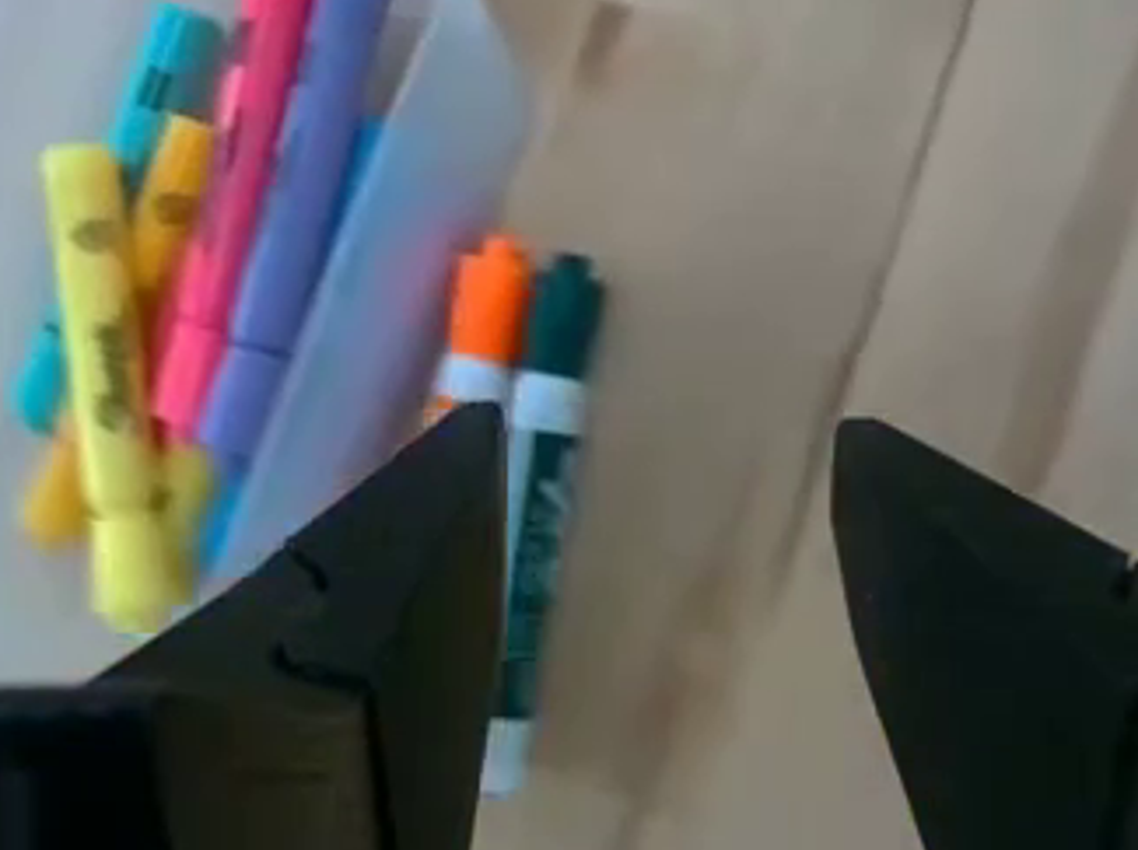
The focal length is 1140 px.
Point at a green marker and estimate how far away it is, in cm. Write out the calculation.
Position in the image: (569, 292)
Opposite edges: (488, 792), (571, 256)
Apparent span = sqrt((571 - 488)^2 + (792 - 256)^2) = 542 px
True span: about 12.1 cm
Depth = focal length * true span / apparent span = 1140 * 12.1 / 542 = 25.5 cm
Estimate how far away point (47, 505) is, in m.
0.29
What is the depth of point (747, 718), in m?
0.25
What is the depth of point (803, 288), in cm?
25.7
